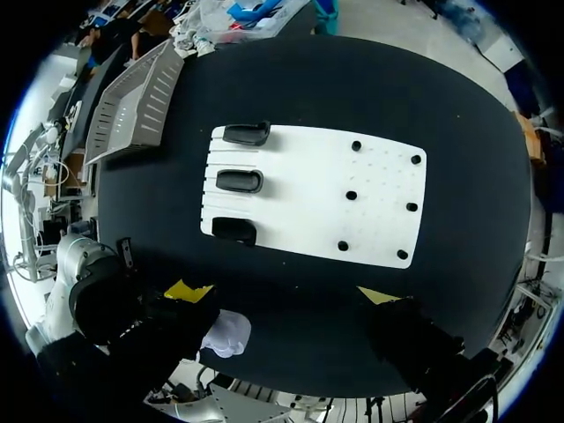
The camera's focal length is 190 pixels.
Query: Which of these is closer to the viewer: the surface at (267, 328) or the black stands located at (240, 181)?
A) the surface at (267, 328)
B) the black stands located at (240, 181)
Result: B) the black stands located at (240, 181)
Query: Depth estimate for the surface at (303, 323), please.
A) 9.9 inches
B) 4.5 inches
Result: A) 9.9 inches
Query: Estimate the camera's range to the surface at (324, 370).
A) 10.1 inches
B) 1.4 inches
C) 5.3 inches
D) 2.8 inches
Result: A) 10.1 inches
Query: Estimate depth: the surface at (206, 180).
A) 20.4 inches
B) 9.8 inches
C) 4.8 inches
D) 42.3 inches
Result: B) 9.8 inches
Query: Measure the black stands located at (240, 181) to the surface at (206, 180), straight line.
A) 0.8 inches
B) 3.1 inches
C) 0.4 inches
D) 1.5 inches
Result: B) 3.1 inches
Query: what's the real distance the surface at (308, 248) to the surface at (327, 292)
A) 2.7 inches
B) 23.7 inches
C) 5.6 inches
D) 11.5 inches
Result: A) 2.7 inches
